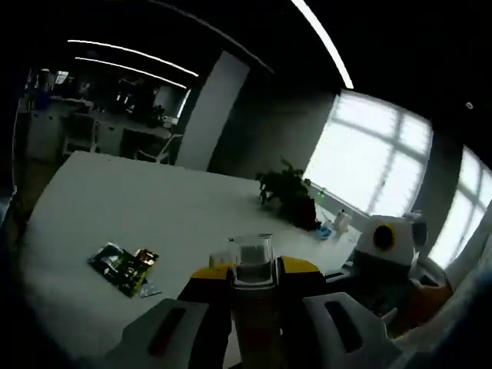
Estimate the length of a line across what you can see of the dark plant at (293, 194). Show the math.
Actual size ≈ 45.7 cm
Edges: (260, 173), (314, 208)
Apparent size = √((314 - 260)² + (208 - 173)²) = 64 px
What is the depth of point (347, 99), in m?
2.101
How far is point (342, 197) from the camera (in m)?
2.140
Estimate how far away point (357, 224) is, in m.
1.874
